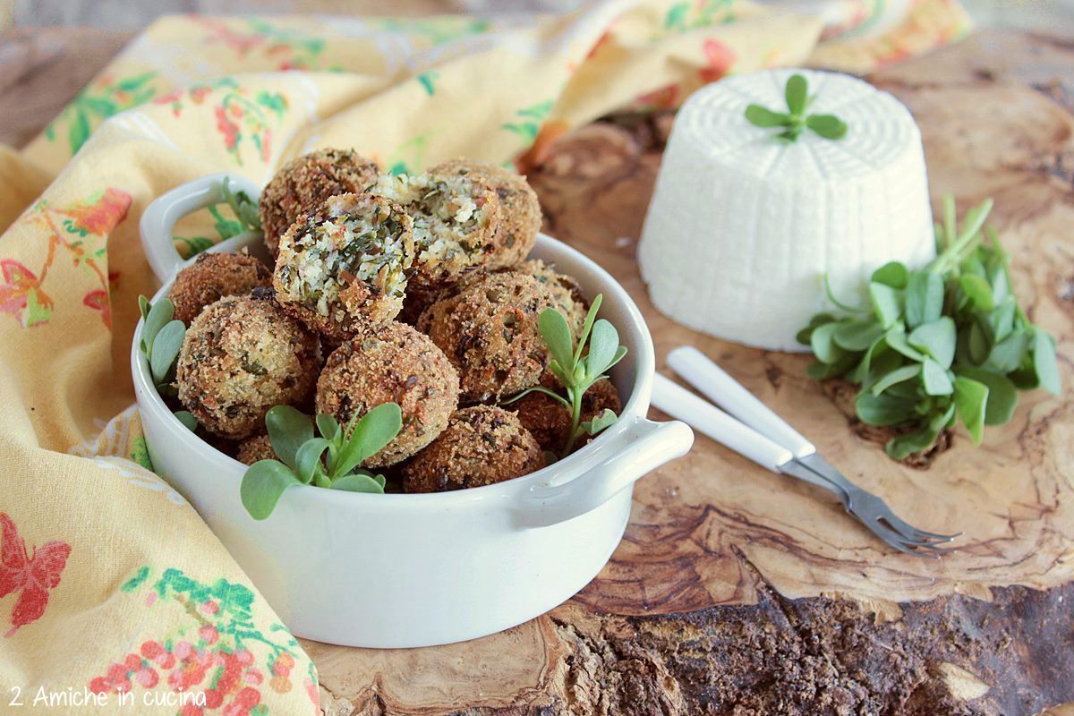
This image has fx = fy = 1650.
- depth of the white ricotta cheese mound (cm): 58.0
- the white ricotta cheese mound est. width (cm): 11.1
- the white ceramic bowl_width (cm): 12.8
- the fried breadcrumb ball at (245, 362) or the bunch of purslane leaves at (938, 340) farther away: bunch of purslane leaves
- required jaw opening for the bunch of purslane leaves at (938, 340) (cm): 7.3
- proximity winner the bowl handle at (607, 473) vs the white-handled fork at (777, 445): bowl handle
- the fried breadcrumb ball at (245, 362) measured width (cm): 3.8
